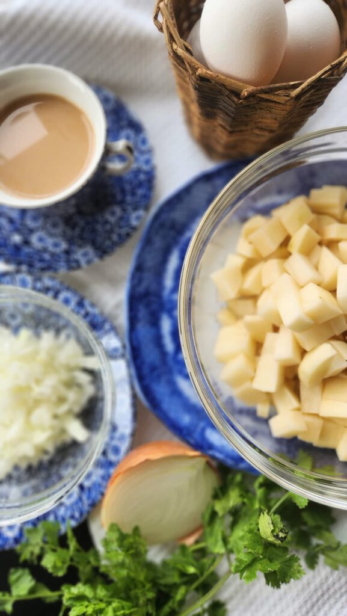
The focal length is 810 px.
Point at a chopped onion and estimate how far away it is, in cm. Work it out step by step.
Location: (160, 491)
Endpoints: (101, 515), (216, 471)
Apparent span = √((216 - 101)² + (515 - 471)²) = 123 px
Physical span ≈ 8.2 cm
Distance from the camera = focal length × physical span / apparent span = 810 × 8.2 / 123 = 54.0 cm
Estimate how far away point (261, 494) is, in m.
0.514
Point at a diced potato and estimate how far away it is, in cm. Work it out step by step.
Location: (290, 304)
Endpoints: (279, 277), (300, 331)
Apparent span = √((300 - 279)² + (331 - 277)²) = 58 px
Physical span ≈ 3.4 cm
Distance from the camera = focal length × physical span / apparent span = 810 × 3.4 / 58 = 47.5 cm
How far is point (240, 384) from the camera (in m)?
0.514
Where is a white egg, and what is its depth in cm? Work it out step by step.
Location: (196, 43)
Endpoints: (194, 24), (201, 63)
Apparent span = √((201 - 194)² + (63 - 24)²) = 40 px
Physical span ≈ 2.3 cm
Distance from the camera = focal length × physical span / apparent span = 810 × 2.3 / 40 = 46.6 cm
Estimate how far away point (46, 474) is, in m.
0.579
